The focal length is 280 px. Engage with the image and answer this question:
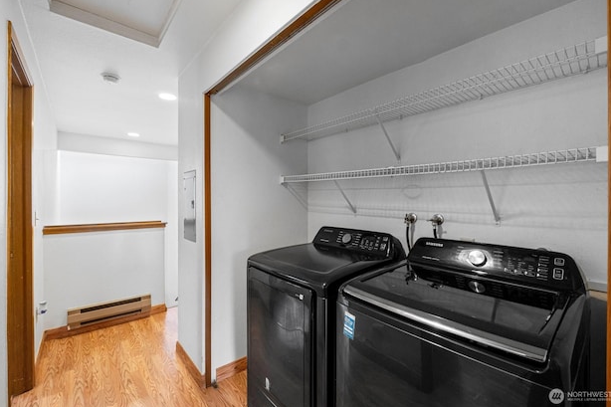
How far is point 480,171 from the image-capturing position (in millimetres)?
1380

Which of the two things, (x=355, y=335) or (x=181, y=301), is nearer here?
(x=355, y=335)

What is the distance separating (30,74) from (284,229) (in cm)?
200

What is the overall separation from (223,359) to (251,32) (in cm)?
214

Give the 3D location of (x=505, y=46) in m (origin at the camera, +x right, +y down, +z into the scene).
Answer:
(0.97, -0.76, 1.37)

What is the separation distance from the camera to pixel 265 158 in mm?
2275

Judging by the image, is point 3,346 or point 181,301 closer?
point 3,346

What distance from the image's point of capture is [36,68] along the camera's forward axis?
205 cm

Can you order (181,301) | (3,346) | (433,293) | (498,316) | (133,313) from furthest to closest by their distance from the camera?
(133,313), (181,301), (3,346), (433,293), (498,316)

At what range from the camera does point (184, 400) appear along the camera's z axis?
6.21 ft

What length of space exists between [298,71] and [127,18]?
106cm

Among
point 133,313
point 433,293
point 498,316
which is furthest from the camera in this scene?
point 133,313

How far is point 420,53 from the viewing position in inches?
62.8

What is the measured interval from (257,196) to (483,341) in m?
1.76

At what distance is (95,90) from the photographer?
255cm

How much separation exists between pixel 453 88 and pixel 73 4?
83.9 inches

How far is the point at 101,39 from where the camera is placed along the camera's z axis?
177cm

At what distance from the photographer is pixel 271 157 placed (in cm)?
231

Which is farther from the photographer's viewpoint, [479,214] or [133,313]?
[133,313]

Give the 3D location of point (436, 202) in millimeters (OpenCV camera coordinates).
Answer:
(752, -6, 1624)

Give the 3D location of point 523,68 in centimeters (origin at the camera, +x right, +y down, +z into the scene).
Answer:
(97, -60, 126)

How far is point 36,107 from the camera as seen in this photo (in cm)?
215

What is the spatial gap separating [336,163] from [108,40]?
1.74m
